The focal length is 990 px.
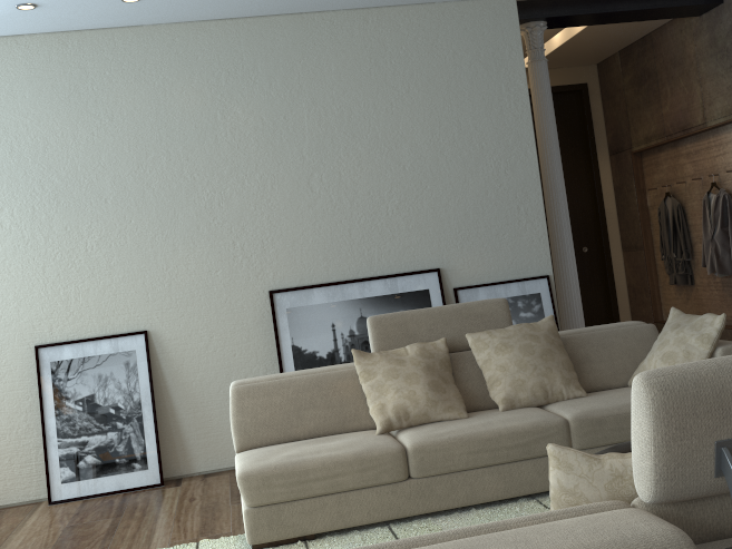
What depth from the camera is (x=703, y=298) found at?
873 cm

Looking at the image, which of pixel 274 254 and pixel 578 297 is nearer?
pixel 274 254

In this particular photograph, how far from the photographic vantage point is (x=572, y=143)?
10.1 m

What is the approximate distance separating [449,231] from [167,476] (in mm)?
2490

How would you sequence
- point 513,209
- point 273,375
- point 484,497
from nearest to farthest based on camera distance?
point 484,497 < point 273,375 < point 513,209

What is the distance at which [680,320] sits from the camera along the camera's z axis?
516 cm

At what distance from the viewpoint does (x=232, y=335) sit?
6.65 meters

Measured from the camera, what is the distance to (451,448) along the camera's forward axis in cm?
459

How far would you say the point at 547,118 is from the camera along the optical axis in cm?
742

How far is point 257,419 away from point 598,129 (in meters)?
6.28

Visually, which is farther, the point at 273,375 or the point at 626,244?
the point at 626,244

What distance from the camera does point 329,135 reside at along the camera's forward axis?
266 inches

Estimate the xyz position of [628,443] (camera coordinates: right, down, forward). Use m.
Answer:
(1.06, 0.68, 3.96)

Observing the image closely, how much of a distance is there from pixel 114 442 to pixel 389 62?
3.11 metres

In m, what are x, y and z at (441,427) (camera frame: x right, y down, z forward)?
(0.37, 0.74, 4.82)

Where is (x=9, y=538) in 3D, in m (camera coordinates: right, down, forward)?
(-1.93, 1.43, 5.54)

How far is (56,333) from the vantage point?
6493 mm

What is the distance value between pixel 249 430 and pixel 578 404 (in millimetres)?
1650

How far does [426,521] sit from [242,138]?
314 cm

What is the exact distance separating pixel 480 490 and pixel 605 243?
5.95 meters

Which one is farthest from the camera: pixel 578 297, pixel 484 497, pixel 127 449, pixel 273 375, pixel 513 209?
pixel 578 297

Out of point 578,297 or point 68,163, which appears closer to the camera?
point 68,163

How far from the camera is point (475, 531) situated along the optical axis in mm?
1878
